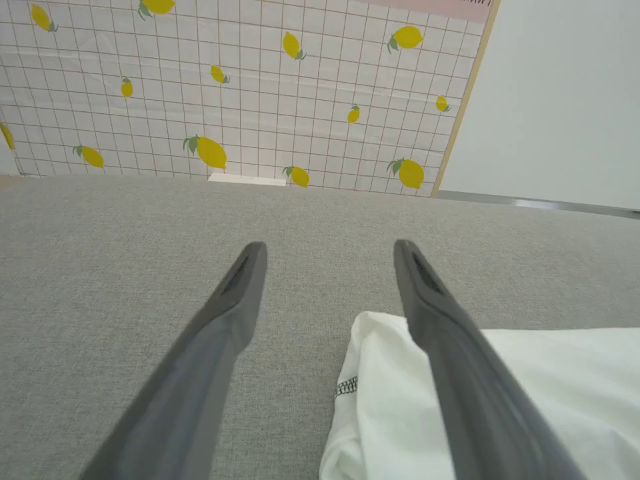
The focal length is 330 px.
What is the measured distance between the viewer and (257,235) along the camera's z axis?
360 mm

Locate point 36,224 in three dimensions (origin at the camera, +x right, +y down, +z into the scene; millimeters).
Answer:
(-309, -17, 345)

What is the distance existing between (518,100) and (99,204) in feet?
3.857

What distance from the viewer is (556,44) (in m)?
0.934

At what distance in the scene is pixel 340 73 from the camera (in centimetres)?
83.1

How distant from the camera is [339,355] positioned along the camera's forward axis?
9.75 inches

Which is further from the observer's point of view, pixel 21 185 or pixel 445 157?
pixel 445 157

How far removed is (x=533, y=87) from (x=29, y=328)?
1.295 meters

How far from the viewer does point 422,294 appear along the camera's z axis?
0.346ft

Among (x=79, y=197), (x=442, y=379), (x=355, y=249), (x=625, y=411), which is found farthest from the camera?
(x=79, y=197)

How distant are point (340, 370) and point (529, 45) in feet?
3.733

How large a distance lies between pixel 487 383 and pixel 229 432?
6.88 inches

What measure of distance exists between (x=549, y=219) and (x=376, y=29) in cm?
59.9

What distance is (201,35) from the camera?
2.510 ft

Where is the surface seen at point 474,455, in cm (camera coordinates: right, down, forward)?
(3.2, 4.5, 6.9)

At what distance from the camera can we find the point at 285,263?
32.5cm

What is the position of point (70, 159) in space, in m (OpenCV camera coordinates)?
(-0.736, -0.239, 0.936)

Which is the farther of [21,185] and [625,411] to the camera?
[21,185]

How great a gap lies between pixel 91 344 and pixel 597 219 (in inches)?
27.55

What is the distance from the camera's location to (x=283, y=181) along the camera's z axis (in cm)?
99.8

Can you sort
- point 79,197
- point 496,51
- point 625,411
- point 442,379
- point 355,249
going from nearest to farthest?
point 442,379
point 625,411
point 355,249
point 79,197
point 496,51

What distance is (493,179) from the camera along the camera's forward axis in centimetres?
119.2

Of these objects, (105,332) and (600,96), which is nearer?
(105,332)
